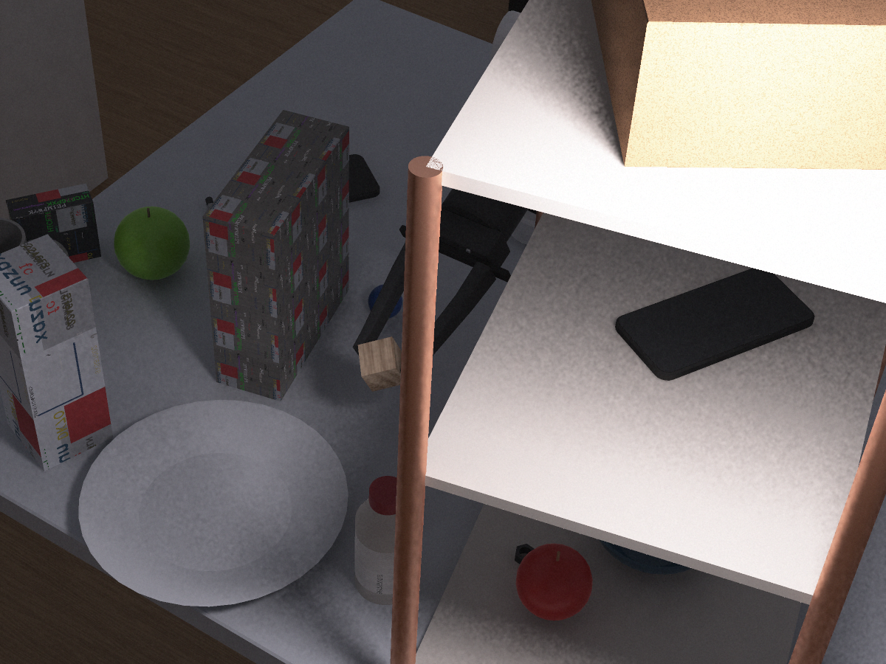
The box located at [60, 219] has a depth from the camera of 1.52 m.
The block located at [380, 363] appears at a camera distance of 1.29 m.
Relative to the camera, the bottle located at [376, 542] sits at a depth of 1.22 m.
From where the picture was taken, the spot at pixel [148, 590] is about 1.25 m away.
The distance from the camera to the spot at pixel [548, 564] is 1.23 m.
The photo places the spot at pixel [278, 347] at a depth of 1.39 m.
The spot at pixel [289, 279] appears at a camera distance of 1.37 m.
